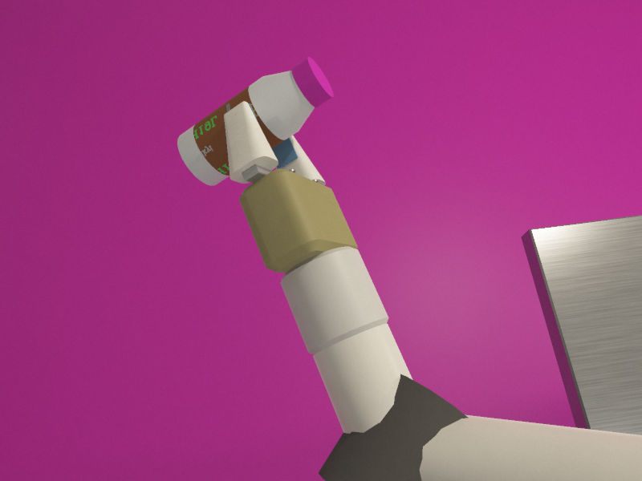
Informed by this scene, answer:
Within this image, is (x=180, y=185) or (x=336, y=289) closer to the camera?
(x=336, y=289)

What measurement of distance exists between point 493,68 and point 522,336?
80.4cm

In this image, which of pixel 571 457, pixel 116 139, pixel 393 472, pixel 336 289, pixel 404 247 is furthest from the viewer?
pixel 116 139

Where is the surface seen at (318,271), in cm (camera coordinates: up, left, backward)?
(-1.8, 0.1, -30.4)

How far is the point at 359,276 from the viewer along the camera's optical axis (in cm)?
31.0

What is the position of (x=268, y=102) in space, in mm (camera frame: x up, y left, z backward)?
(89, 34, -333)

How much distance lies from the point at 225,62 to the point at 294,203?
1.397m

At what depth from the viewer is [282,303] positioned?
1.311 metres

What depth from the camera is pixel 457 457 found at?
0.263 m

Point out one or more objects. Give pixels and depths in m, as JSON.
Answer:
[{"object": "bottle", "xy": [272, 113], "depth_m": 0.335}]

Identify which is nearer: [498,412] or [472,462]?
[472,462]

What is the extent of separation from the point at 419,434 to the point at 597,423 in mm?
362

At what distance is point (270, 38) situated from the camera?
160.3 cm

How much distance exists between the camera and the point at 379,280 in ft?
4.368

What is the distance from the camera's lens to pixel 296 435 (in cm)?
120.2

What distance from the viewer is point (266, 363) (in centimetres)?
125.9

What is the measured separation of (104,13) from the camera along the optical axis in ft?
5.377

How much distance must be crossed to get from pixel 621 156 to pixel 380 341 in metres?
1.440
